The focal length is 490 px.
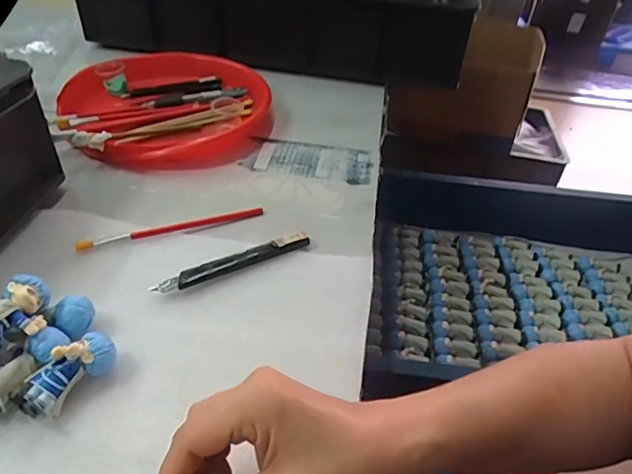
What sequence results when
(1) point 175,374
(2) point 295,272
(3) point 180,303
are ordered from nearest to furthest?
1. (1) point 175,374
2. (3) point 180,303
3. (2) point 295,272

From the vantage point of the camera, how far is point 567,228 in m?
0.87

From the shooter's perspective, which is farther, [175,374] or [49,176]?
[49,176]

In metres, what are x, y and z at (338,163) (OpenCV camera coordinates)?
(0.026, -0.085, 0.571)

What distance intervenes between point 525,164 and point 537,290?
3.057ft

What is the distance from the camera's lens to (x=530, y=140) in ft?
5.51

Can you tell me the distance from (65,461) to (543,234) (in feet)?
2.70

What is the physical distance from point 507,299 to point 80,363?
24.64 inches

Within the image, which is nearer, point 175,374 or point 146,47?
point 175,374

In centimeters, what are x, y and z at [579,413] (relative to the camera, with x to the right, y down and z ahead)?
(15.9, 10.7, 29.8)

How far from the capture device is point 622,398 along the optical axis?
306 millimetres

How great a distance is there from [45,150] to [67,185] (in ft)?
0.15

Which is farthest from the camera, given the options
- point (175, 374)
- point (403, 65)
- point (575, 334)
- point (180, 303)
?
point (403, 65)

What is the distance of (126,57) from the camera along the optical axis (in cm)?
73.4

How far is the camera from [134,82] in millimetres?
752

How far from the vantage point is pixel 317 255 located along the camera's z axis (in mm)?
441

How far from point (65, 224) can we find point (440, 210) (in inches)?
23.97

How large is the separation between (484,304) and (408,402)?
518 millimetres

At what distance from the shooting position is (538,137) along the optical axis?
1713 mm

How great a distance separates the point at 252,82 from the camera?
0.68 meters

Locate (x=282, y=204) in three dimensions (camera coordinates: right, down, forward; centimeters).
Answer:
(-3.4, -3.3, 49.5)

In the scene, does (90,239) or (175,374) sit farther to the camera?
(90,239)

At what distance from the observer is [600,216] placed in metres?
0.86
